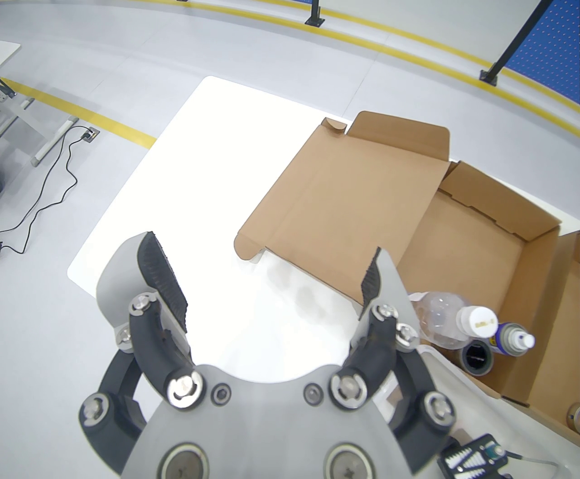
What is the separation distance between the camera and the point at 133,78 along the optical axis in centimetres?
168.6

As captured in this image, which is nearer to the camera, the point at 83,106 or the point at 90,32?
the point at 83,106

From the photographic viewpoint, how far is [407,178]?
383 mm

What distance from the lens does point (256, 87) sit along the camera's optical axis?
1593 millimetres

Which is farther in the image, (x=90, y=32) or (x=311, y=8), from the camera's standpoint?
(x=90, y=32)

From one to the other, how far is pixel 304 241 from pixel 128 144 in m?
1.689

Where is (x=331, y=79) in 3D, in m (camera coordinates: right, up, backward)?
(0.422, 1.214, -1.576)

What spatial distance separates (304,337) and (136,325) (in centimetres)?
34.6

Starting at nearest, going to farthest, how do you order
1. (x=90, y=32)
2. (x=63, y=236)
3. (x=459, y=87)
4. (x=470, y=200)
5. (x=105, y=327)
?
(x=470, y=200)
(x=105, y=327)
(x=63, y=236)
(x=459, y=87)
(x=90, y=32)

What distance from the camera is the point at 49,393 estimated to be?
3.508 ft

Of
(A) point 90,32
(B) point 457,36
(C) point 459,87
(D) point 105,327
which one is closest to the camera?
(D) point 105,327

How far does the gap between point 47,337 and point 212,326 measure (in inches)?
58.56

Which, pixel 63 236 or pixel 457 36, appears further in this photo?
pixel 457 36

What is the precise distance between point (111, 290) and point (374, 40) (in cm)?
248.0

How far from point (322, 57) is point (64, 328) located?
256.5cm

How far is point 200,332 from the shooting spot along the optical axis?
394mm

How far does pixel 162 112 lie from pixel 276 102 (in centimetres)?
145.5

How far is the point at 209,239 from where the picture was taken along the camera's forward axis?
17.29 inches

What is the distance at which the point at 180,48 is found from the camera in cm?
176.0

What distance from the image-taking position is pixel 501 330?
0.275 metres

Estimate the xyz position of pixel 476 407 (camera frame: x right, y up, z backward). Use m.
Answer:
(0.334, -0.273, -0.322)

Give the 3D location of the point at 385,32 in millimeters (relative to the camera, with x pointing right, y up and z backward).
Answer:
(932, 1757, -1691)

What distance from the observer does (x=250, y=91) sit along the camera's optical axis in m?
0.533
